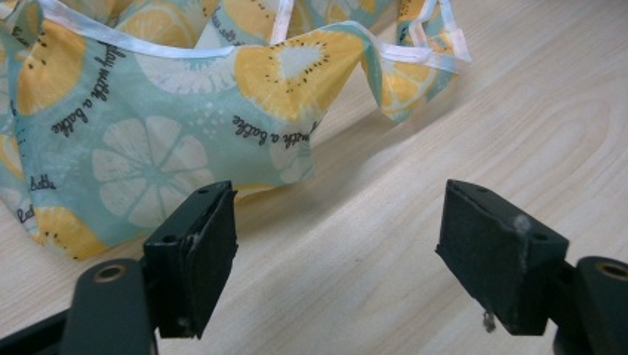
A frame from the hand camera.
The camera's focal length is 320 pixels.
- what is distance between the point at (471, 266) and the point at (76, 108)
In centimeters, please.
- 13.4cm.
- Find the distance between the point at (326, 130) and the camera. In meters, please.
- 0.171m.
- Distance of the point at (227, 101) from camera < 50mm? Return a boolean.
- False
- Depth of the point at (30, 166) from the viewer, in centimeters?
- 11.9cm.
